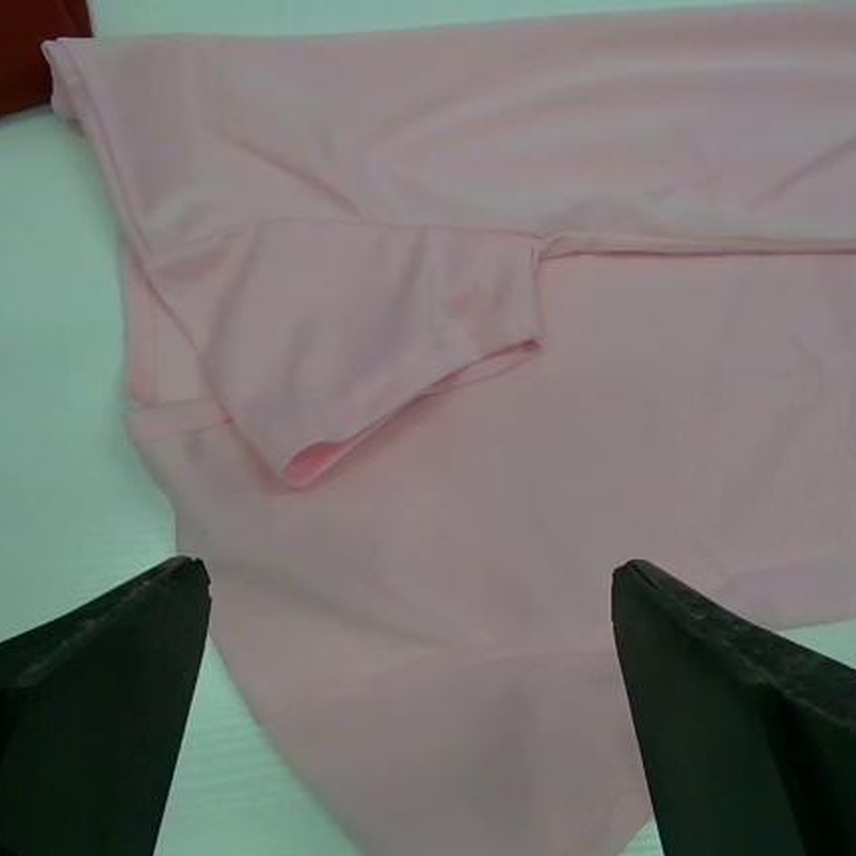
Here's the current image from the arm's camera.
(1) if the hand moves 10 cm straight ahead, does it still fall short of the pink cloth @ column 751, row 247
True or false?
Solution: True
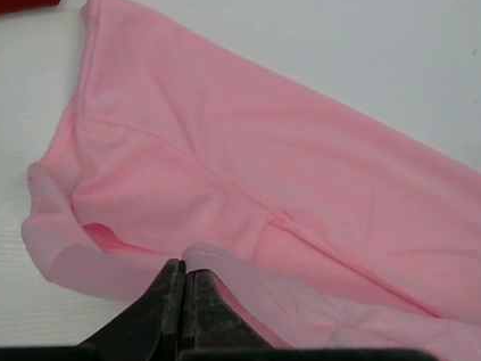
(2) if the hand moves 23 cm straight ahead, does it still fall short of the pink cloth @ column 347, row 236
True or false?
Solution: False
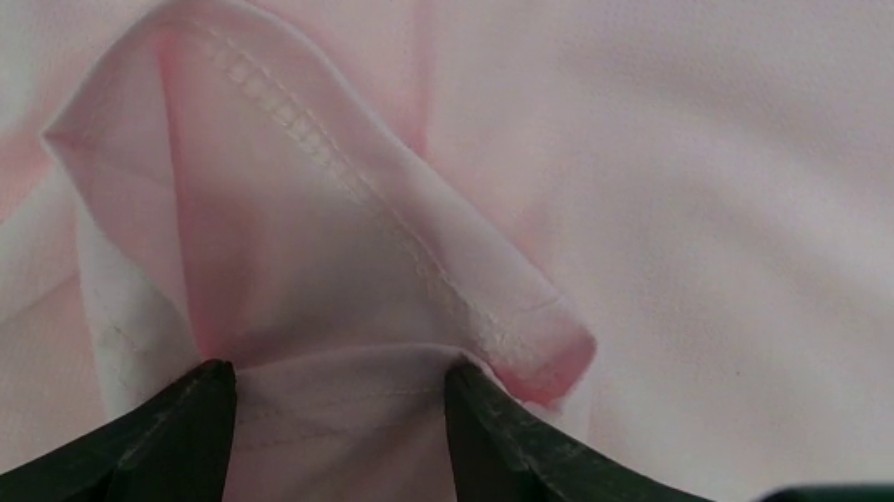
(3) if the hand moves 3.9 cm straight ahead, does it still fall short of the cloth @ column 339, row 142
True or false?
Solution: False
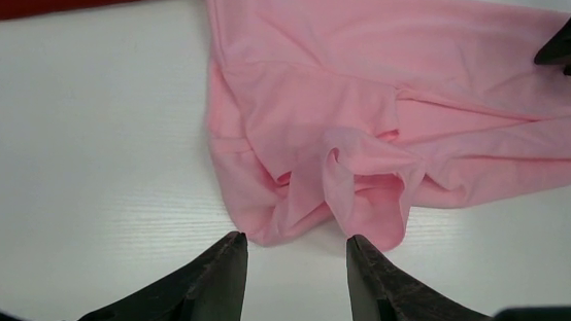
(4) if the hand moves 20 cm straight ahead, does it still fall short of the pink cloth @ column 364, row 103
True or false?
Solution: True
